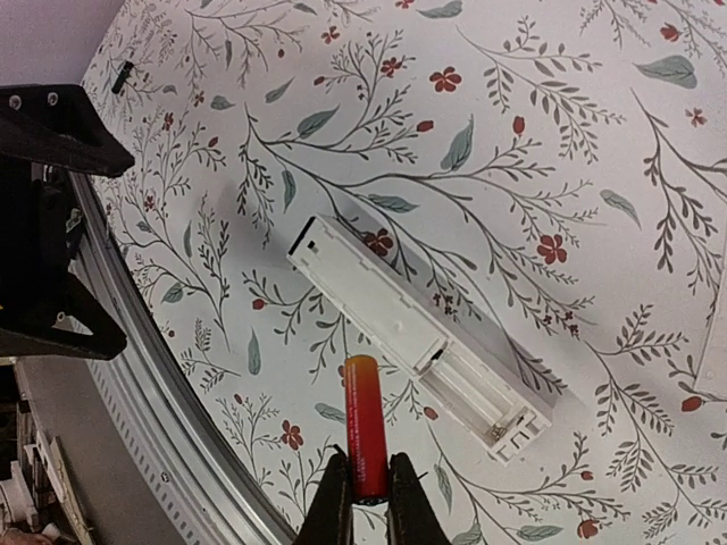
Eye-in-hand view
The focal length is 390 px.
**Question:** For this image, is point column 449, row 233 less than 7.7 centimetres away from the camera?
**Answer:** No.

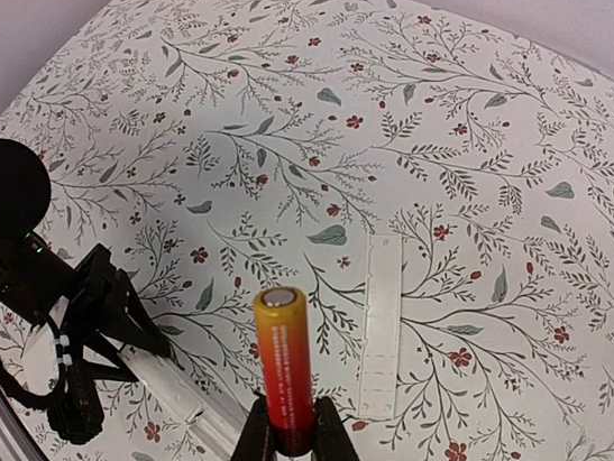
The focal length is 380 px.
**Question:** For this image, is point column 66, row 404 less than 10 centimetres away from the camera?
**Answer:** No.

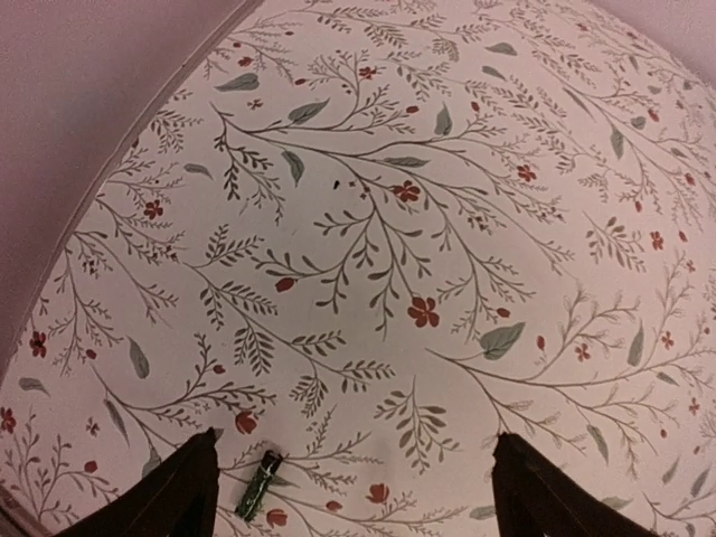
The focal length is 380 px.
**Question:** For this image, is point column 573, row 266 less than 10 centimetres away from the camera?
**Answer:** No.

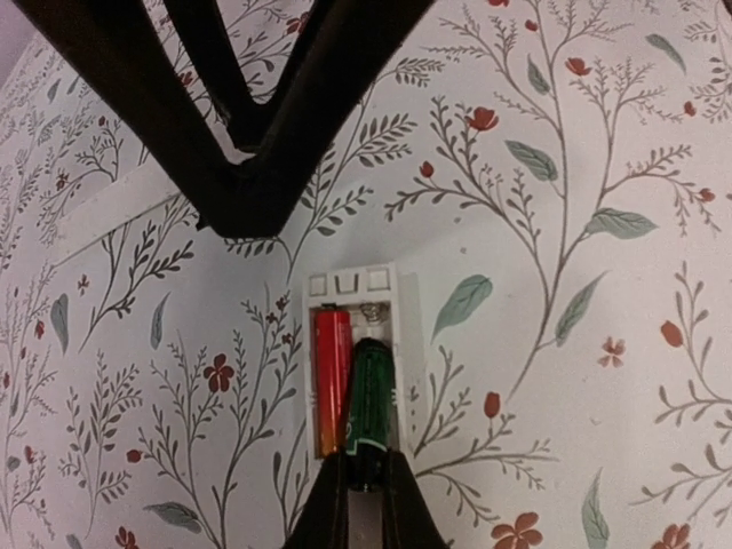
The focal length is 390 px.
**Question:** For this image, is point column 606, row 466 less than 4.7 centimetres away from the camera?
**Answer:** No.

